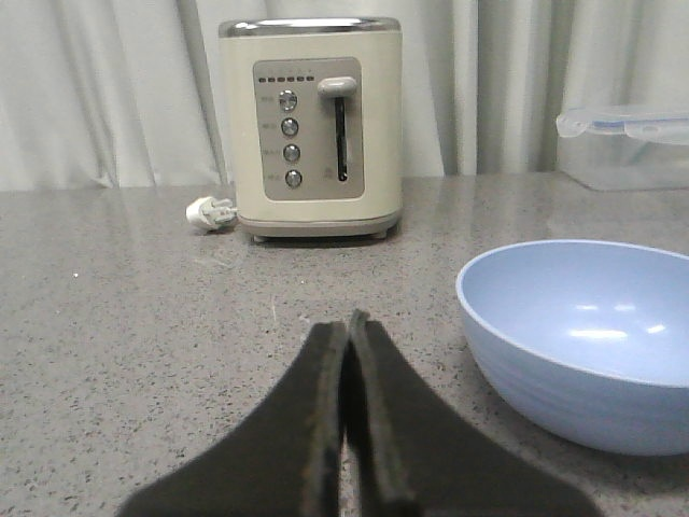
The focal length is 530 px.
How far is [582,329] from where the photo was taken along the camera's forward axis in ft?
0.954

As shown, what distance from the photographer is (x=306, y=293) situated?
1.227 ft

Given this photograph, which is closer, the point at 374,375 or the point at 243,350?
the point at 374,375

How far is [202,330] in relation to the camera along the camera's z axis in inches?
13.08

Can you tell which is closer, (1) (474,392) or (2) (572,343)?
(1) (474,392)

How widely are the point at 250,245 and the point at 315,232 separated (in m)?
0.067

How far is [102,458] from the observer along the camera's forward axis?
0.230 m

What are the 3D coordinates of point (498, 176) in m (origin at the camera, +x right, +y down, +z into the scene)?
(0.196, -0.074, 0.675)

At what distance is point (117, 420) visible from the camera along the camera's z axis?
254 mm

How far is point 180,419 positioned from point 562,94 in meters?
0.622

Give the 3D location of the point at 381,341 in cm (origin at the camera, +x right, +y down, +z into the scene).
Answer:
(0.7, 2.2, 10.7)

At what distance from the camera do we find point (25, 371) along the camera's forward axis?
297mm

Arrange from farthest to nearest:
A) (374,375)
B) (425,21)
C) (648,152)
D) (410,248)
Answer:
(425,21), (648,152), (410,248), (374,375)

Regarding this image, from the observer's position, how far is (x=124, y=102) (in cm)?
66.7

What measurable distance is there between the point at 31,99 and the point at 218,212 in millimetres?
351

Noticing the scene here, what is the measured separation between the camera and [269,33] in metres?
0.394

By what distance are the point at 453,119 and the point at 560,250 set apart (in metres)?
0.421

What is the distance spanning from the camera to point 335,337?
11.0 centimetres

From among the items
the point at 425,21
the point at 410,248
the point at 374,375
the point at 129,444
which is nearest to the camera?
the point at 374,375

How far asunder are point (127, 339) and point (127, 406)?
0.228 ft

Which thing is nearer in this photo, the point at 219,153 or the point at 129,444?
the point at 129,444

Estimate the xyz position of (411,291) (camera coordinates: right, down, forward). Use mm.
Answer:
(47, 40, 371)

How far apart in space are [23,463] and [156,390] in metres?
0.064
